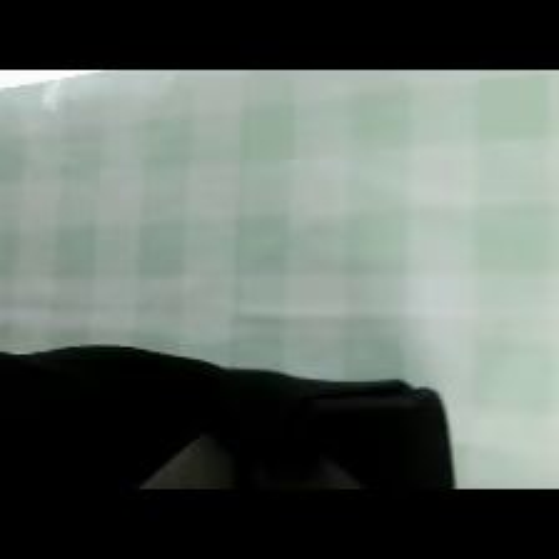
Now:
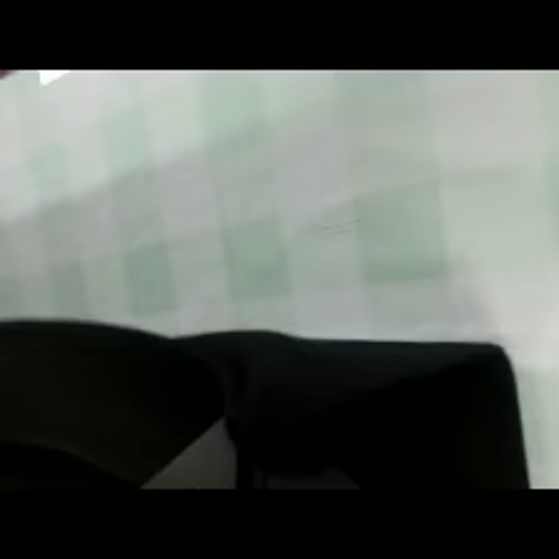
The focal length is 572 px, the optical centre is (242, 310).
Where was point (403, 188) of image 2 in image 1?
[376, 201]
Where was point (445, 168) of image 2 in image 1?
[406, 193]
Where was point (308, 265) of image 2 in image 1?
[299, 242]
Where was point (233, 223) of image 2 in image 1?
[246, 206]
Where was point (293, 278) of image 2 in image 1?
[286, 250]
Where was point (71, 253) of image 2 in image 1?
[85, 209]
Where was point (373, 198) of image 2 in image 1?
[355, 204]
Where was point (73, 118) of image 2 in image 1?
[120, 107]
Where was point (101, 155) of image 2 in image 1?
[139, 139]
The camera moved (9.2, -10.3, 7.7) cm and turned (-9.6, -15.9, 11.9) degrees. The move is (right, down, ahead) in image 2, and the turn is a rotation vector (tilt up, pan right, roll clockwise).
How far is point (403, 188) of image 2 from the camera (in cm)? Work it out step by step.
Same point in image 1: (376, 201)
Lens distortion: small
With the camera's turn undone = (376, 201) rotated by (9.6, 15.9, -11.9) degrees = (530, 30)
Parallax in y = 30 − 188 = -158 px
Pixels from centre = 30 − 310 = -280 px
Depth = (focal length × move down − pixels from centre × move ahead) / parallax = (572 × (-10.3) − (-280) × 7.7) / (-158) = (-5891.6 − (-2156)) / (-158) = -3735.6 / (-158) = 23.6 cm
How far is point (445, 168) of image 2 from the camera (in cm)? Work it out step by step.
Same point in image 1: (406, 193)
Lens distortion: small
With the camera's turn undone = (406, 193) rotated by (9.6, 15.9, -11.9) degrees = (568, 9)
Parallax in y = 9 − 168 = -159 px
Pixels from centre = 9 − 310 = -301 px
Depth = (focal length × move down − pixels from centre × move ahead) / parallax = (572 × (-10.3) − (-301) × 7.7) / (-159) = (-5891.6 − (-2317.7)) / (-159) = -3573.9 / (-159) = 22.5 cm
